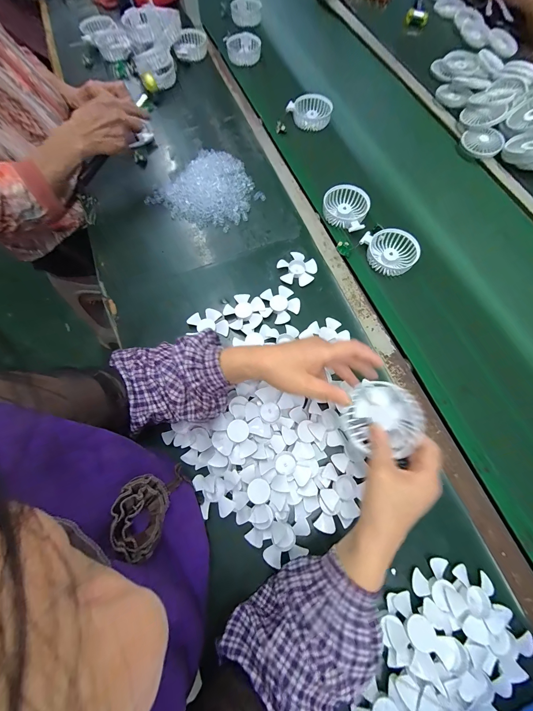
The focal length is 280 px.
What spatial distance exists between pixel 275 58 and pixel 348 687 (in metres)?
1.320

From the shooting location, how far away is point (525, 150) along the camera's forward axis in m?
0.618

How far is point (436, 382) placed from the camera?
889 millimetres

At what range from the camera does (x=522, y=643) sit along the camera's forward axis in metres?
0.332

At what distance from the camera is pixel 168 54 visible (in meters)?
0.744

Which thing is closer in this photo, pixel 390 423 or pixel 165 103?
pixel 390 423

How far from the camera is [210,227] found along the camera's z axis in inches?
22.77

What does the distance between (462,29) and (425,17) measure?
122 mm

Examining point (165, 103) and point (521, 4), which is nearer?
point (165, 103)

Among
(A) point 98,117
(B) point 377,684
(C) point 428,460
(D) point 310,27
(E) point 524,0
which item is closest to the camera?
(C) point 428,460

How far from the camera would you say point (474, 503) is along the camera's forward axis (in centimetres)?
39.1

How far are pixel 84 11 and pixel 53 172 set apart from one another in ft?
2.687

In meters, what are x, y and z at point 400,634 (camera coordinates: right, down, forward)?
(0.164, 0.340, 0.332)

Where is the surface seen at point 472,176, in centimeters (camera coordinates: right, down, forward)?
(48.6, -42.0, 65.0)

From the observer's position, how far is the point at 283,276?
52.1 cm

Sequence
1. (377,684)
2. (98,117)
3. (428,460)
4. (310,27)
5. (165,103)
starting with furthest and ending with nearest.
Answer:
(310,27) → (165,103) → (98,117) → (377,684) → (428,460)

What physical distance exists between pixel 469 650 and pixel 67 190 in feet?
3.350

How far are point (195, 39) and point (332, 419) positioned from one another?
3.804 feet

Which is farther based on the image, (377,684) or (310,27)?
(310,27)

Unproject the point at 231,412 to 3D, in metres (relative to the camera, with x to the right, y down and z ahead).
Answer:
(-0.053, 0.089, 0.425)

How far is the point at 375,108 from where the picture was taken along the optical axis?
25.86 inches

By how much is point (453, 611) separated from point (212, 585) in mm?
304

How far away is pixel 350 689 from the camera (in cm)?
25.6
